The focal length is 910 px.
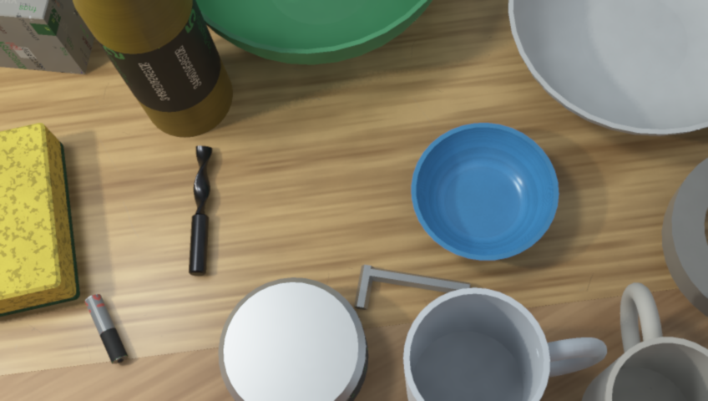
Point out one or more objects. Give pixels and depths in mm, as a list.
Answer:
- can (293,344): 519 mm
- battery (106,328): 556 mm
- hex key (401,280): 556 mm

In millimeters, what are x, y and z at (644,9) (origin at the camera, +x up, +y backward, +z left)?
(127, -609, -194)

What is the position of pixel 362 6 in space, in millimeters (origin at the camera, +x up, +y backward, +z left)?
(133, -625, -6)

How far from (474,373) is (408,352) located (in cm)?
10.3

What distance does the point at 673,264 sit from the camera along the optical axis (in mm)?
543

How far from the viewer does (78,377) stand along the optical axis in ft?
1.831

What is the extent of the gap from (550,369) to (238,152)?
9.50 inches

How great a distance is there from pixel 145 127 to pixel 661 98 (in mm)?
338

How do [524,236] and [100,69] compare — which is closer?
[524,236]

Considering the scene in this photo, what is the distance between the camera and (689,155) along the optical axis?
1.893 feet

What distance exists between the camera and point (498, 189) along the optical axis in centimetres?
57.4

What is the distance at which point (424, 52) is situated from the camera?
0.615 metres

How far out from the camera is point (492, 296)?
1.500ft

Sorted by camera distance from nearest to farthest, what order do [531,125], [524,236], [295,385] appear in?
[295,385] → [524,236] → [531,125]

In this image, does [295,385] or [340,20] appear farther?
[340,20]

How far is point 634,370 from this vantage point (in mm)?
532

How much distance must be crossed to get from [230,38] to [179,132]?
8.0 cm

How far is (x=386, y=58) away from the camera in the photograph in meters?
0.615
